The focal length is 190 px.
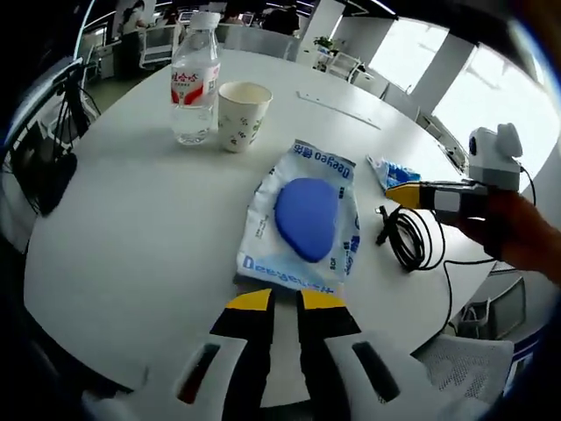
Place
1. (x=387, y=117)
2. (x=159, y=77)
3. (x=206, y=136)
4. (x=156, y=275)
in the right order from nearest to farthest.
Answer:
1. (x=156, y=275)
2. (x=206, y=136)
3. (x=159, y=77)
4. (x=387, y=117)

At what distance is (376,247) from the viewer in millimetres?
221

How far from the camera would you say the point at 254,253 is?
0.154m

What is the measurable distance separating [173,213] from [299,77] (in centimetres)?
65.6

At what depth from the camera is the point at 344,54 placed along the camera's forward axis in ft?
6.961

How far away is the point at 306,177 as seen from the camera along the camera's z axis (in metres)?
0.241

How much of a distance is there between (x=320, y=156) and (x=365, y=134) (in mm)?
264

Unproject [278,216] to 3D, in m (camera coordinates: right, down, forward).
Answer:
(-0.008, 0.007, 0.188)

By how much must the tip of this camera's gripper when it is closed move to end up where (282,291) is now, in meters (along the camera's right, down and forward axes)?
(0.000, 0.024, 0.032)

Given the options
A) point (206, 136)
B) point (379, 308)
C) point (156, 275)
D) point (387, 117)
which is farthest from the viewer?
point (387, 117)

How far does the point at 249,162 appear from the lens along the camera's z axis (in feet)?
0.758

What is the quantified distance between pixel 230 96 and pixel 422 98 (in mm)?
3216

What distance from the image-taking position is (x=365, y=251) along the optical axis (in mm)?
212

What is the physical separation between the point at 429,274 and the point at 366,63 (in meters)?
4.828

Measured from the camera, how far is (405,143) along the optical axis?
0.547 metres

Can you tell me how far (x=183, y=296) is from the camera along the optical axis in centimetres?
12.5

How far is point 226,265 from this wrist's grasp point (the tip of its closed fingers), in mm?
58

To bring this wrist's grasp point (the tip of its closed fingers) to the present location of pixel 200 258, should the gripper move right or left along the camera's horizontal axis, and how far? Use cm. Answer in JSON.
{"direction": "left", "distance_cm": 7.4}

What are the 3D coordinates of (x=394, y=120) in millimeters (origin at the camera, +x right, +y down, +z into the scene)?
(516, -423, 704)

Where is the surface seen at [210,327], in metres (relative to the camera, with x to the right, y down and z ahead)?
(-0.061, 0.096, 0.119)

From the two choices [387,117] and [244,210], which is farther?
[387,117]

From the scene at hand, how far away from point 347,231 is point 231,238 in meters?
0.135

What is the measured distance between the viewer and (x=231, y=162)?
22.2cm

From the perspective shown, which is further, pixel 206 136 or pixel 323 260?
pixel 206 136

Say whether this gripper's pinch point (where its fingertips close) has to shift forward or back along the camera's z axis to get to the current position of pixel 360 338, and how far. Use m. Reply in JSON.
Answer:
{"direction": "back", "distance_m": 0.068}

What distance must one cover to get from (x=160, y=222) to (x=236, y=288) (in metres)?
0.097

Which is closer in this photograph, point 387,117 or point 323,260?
point 323,260
